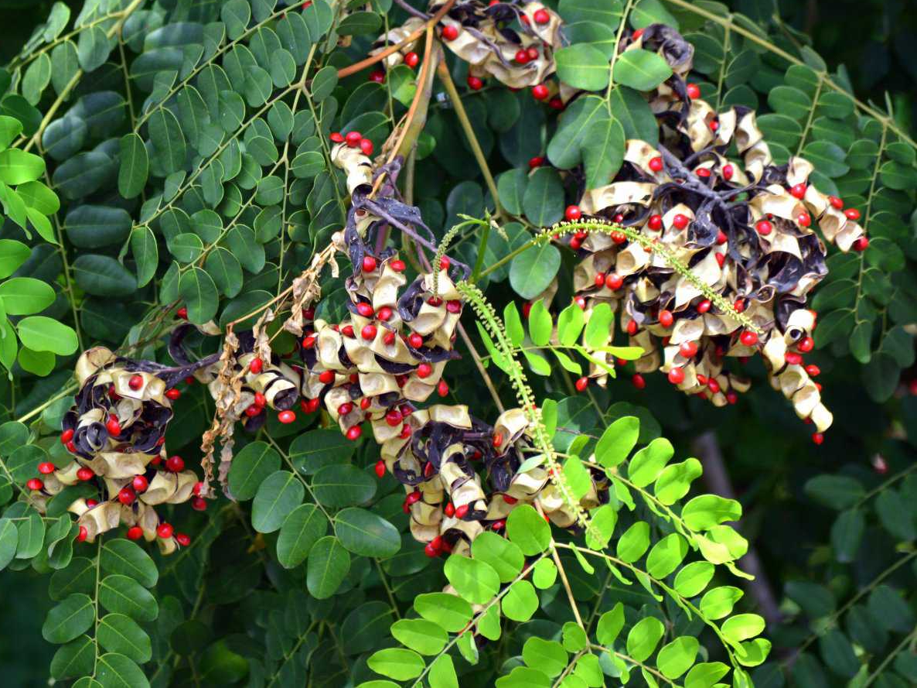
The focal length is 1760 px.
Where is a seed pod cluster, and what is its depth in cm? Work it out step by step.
Position in the image: (406, 374)
Endpoints: (332, 148), (492, 528)
Span in pixels = √((492 − 332)² + (528 − 148)²) = 412 px
Real span ≈ 22.5 cm
Depth = focal length × real span / span in pixels = 1760 × 22.5 / 412 = 96.1 cm
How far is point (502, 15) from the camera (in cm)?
107.4
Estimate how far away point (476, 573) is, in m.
0.952
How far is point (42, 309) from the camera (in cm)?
102.2
